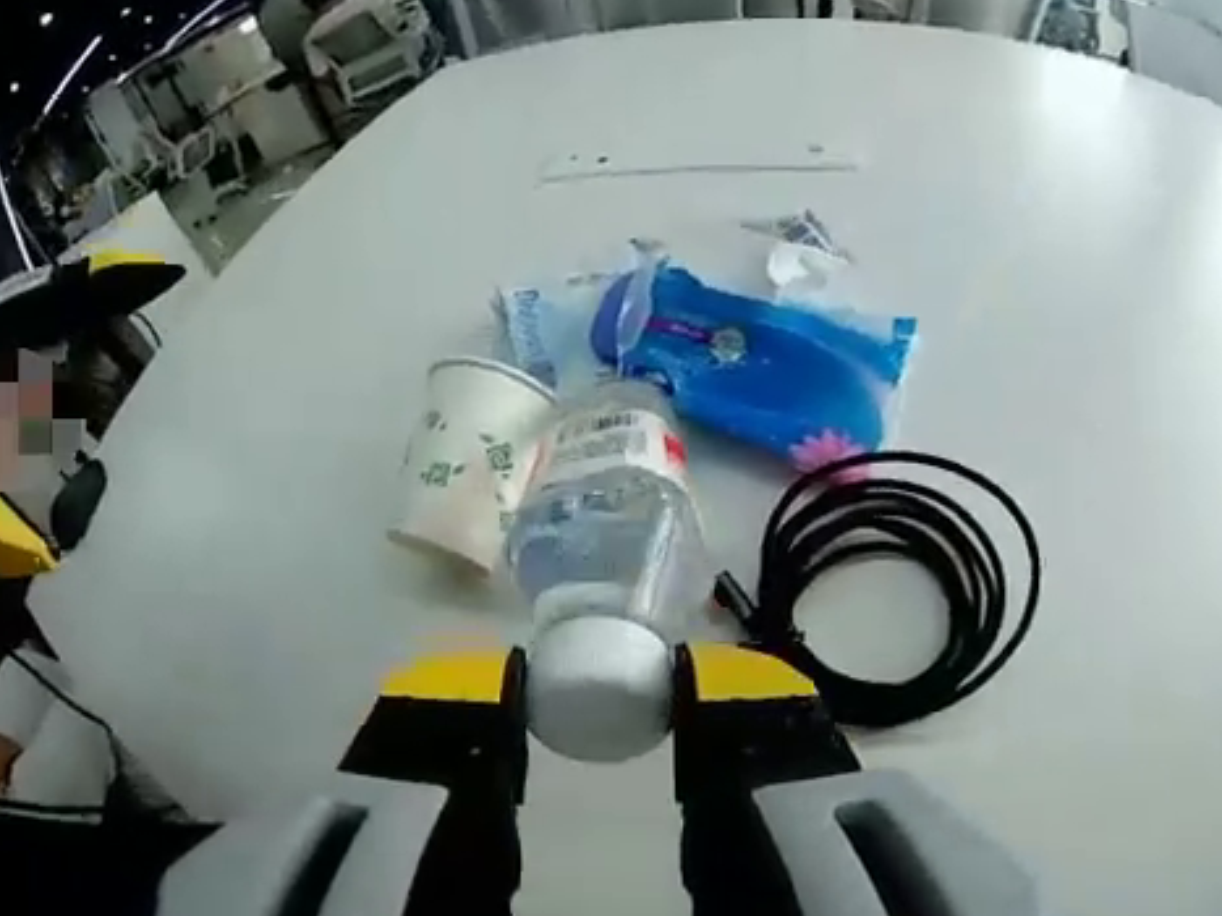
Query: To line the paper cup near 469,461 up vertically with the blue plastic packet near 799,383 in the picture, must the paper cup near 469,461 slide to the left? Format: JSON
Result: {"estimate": "no"}
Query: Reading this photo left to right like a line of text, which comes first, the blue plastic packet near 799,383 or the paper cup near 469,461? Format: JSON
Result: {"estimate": "the paper cup"}
